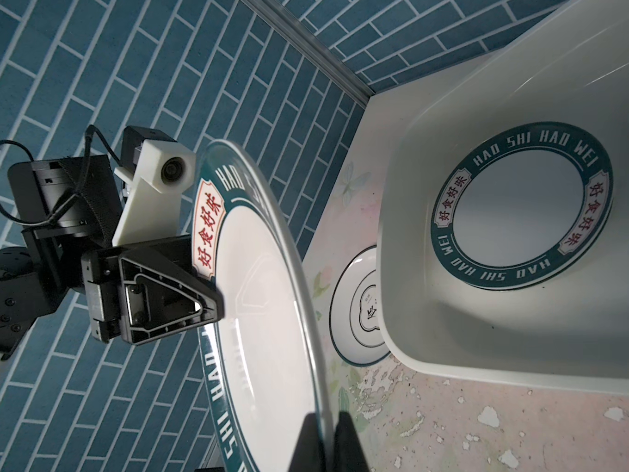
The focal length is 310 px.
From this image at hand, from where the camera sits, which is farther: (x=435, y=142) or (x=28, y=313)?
(x=435, y=142)

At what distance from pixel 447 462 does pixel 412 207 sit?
0.910 ft

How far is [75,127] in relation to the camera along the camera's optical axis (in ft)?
1.793

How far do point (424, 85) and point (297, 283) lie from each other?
2.009ft

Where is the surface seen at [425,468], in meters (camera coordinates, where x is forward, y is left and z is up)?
(0.333, -0.123, -0.241)

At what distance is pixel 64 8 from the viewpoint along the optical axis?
0.522 meters

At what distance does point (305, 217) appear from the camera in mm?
774

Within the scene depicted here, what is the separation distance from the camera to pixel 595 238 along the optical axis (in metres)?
0.266

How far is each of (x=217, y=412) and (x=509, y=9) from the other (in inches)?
23.29

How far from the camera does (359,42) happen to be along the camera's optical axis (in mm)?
644

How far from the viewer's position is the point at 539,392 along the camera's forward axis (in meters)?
0.277

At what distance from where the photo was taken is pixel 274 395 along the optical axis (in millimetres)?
153

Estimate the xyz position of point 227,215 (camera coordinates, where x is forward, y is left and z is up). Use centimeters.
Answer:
(16.7, 4.6, 1.0)

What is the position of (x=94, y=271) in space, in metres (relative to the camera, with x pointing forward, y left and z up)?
(0.210, 0.146, -0.023)

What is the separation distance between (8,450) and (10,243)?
355mm

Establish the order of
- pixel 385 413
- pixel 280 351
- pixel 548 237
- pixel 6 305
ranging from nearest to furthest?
pixel 280 351 < pixel 6 305 < pixel 548 237 < pixel 385 413

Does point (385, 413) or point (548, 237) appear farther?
point (385, 413)

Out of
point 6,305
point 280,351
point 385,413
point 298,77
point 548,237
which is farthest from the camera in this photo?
point 298,77

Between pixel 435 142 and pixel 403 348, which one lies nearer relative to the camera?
pixel 403 348

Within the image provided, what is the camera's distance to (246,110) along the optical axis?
2.210 feet

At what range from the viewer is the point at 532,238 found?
30.9 cm

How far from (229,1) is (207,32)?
7.4 centimetres

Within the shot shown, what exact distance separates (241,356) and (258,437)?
0.042 meters
